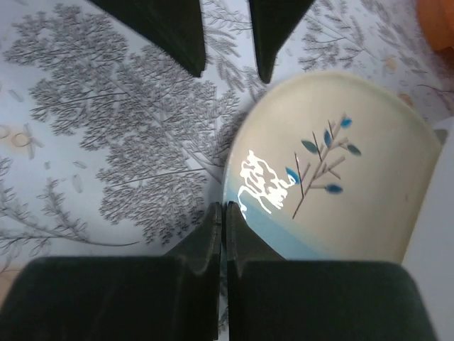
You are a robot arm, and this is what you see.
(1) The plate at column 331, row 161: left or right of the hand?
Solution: In this image, the plate at column 331, row 161 sits on the gripper's right.
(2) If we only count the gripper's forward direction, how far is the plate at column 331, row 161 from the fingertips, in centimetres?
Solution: Moving straight along its axis, the tool tip reaches the level of the plate at column 331, row 161 after 4.7 centimetres.
